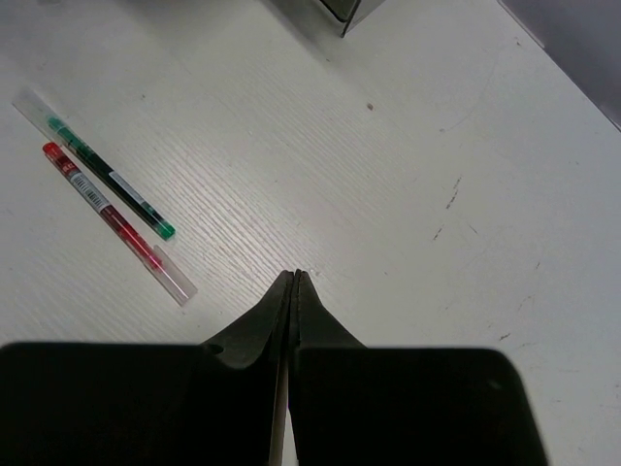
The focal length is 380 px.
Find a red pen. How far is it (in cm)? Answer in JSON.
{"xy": [156, 261], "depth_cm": 26.3}
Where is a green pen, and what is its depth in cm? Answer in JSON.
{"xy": [26, 102], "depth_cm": 26.2}
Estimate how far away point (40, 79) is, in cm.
26.8
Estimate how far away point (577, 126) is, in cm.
40.7
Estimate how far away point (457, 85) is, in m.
0.372
